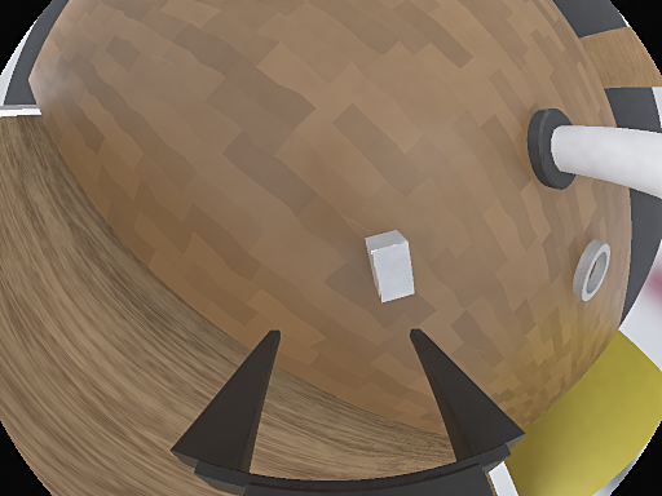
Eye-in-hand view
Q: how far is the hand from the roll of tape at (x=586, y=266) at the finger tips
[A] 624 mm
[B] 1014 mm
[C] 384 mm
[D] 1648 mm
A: C
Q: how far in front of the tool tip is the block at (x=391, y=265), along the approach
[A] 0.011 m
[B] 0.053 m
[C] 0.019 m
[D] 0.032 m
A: B
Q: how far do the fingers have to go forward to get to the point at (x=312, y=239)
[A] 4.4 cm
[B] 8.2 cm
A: B
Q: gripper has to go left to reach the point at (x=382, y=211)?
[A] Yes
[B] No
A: B
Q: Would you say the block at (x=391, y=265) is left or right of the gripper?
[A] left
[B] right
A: B
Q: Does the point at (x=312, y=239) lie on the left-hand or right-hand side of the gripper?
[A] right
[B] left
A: B
